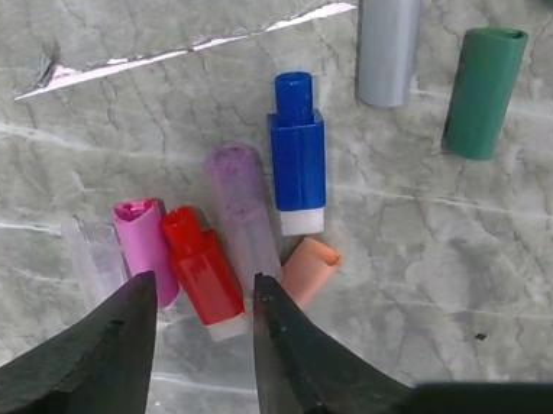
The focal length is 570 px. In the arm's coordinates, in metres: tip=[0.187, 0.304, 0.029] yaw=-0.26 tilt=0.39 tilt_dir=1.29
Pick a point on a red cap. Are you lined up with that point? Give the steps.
Red cap: at (209, 281)
Going straight down, the gripper lands at: (202, 274)
Gap right in the picture ~ 0.002 m
Gap up in the picture ~ -0.003 m
Picture right, in the arm's axes = (cos(yaw), sin(yaw)) = (cos(-0.26), sin(-0.26)) = (0.966, -0.257)
Picture up, in the arm's axes = (-sin(yaw), cos(yaw)) = (0.257, 0.966)
Move = gap right * picture right + gap up * picture up = 0.002 * (0.966, -0.257) + (-0.003) * (0.257, 0.966) = (0.001, -0.003) m
Goal = tip + move = (0.187, 0.304) + (0.001, -0.003) = (0.188, 0.301) m
Length of the move = sqrt(0.001**2 + (-0.003)**2) = 0.003 m
Lined up (within 0.02 m)? 0.003 < 0.02, so yes
